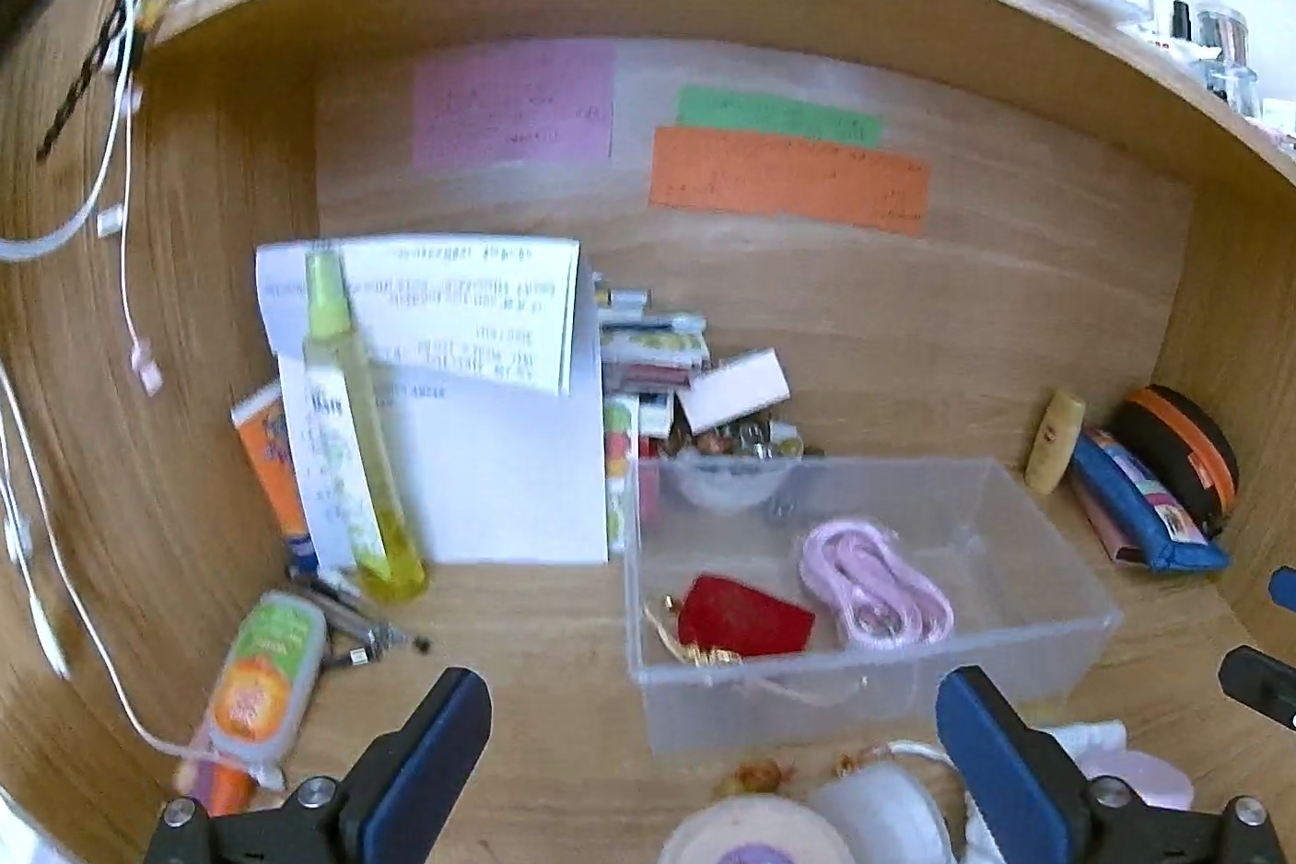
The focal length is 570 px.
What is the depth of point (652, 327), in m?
0.34
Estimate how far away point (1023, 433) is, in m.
0.50
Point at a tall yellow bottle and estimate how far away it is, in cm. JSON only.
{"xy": [338, 375], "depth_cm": 23.4}
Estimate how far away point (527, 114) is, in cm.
30.2
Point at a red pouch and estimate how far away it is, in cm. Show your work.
Position in the image: (727, 616)
Edge pixels: (681, 603), (807, 641)
Apparent size = sqrt((807 - 681)**2 + (641 - 603)**2) = 132 px
Real size ~ 7.6 cm
Depth = focal length * real size / apparent size = 570 * 7.6 / 132 = 32.8 cm
